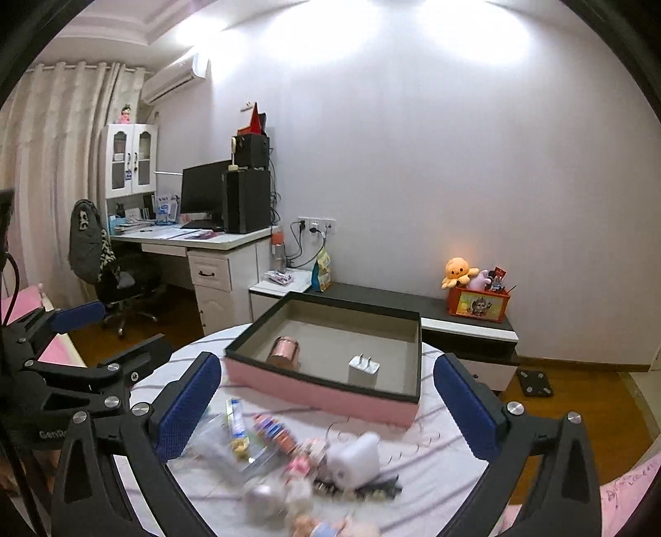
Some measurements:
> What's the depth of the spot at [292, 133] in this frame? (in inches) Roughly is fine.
It's roughly 54 in from the lens.
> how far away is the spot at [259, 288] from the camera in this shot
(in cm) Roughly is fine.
Maybe 139 cm.
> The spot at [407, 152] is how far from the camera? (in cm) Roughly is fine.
Somewhere near 120 cm.
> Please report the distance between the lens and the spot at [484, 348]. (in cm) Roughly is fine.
Looks like 104 cm.
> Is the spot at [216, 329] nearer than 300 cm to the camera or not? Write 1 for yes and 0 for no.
1
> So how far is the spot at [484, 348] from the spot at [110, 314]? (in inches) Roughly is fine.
I get 104 in.
